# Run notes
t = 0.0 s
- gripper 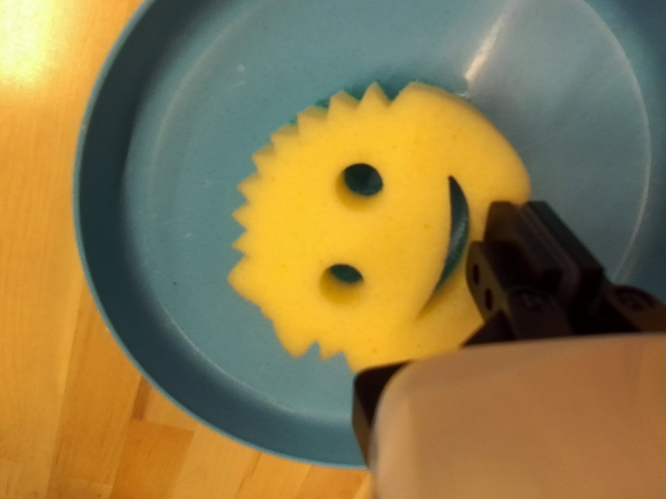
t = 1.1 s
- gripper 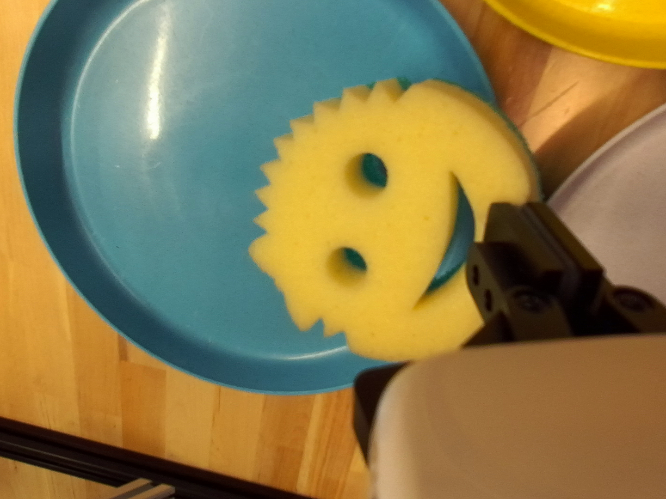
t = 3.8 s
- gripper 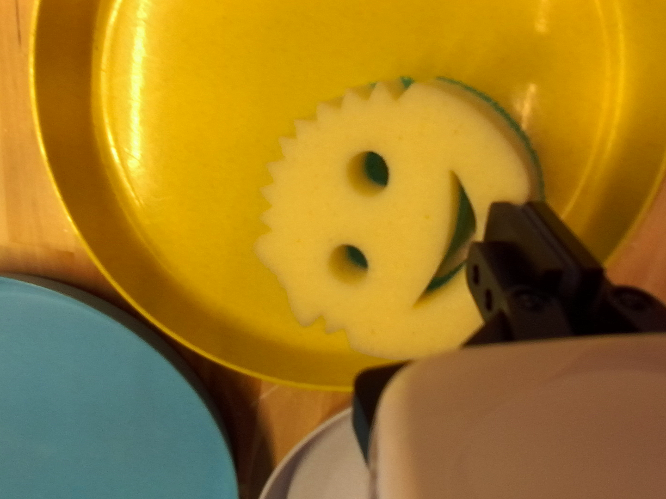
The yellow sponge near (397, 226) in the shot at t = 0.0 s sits 0.162 m from the camera.
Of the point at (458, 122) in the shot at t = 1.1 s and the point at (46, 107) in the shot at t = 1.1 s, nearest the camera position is the point at (458, 122) in the shot at t = 1.1 s.
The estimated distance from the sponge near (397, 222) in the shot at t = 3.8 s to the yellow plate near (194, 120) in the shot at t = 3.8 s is 0.107 m.
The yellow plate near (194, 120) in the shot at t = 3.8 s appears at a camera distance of 0.215 m.
